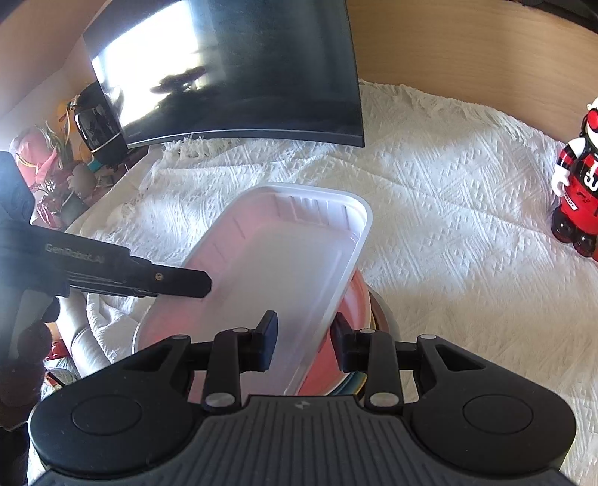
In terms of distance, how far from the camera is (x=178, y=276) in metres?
0.158

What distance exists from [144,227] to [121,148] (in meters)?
0.397

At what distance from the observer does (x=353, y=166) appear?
1.246ft

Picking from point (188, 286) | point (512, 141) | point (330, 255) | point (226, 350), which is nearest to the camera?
point (226, 350)

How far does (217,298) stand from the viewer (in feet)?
0.577

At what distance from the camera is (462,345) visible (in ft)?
0.827

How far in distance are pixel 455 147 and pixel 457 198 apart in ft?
0.266

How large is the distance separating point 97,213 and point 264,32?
0.598 m

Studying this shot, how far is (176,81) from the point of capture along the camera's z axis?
1.391 ft

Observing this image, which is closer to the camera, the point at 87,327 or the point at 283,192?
the point at 283,192

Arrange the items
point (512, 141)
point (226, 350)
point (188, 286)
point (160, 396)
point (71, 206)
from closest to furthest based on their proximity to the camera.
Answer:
1. point (160, 396)
2. point (226, 350)
3. point (188, 286)
4. point (512, 141)
5. point (71, 206)

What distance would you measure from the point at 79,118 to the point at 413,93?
0.913m

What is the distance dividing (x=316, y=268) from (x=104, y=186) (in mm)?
870

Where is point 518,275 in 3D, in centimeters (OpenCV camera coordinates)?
(27.1, 3.0, 27.2)

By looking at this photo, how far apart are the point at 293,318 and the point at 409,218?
26.0 cm

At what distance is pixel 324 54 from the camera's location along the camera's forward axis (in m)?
0.279

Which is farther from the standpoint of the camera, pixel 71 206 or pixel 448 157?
pixel 71 206

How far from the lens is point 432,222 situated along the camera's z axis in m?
0.347

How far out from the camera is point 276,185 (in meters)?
0.193

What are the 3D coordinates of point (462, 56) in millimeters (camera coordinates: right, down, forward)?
(235, -287, 285)

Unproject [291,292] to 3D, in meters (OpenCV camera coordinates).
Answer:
(-0.006, 0.025, 0.170)

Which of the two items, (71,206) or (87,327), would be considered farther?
(71,206)

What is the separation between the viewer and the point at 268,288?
6.95 inches
